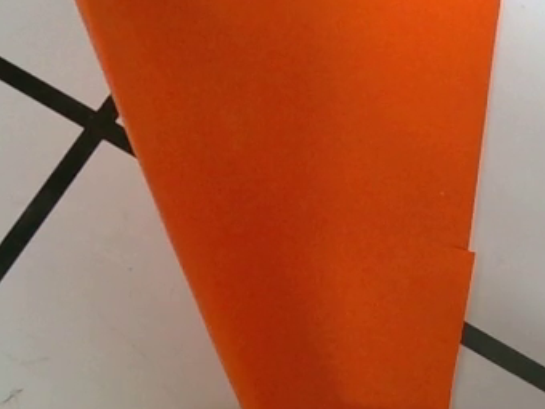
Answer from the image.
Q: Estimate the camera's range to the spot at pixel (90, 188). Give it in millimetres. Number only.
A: 112
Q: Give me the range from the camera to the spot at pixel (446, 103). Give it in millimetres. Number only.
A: 115
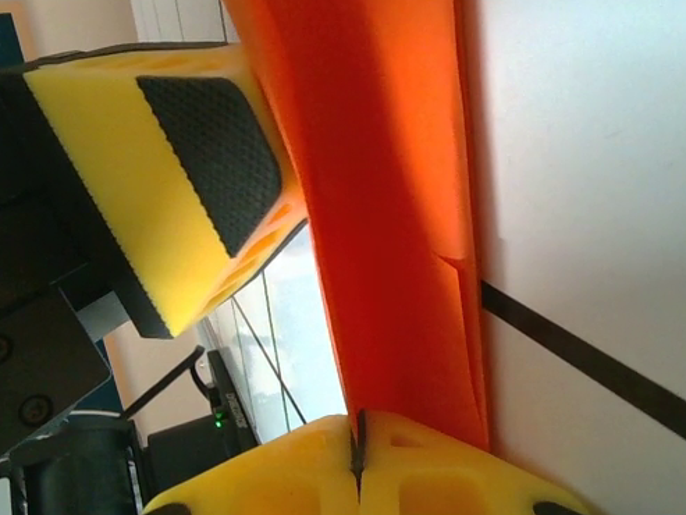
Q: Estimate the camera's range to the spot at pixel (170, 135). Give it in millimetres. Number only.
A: 83
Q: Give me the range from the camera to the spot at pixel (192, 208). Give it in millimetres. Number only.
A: 88
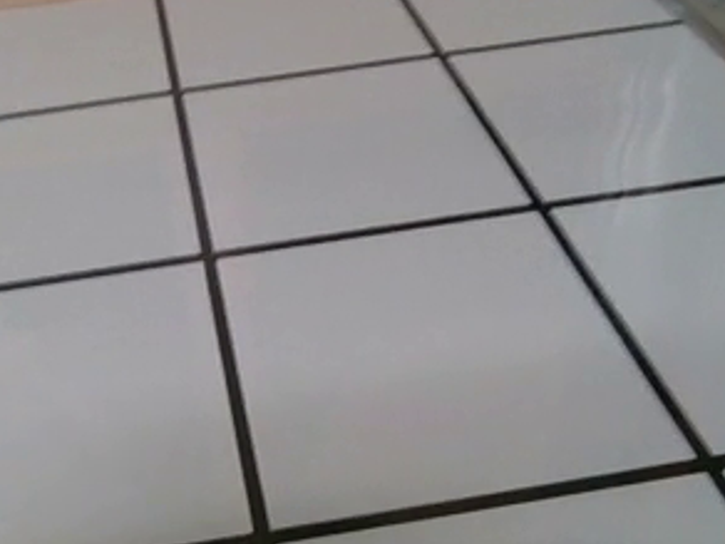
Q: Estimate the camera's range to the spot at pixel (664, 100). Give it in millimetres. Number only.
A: 354
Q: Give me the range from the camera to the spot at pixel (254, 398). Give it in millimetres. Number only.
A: 243
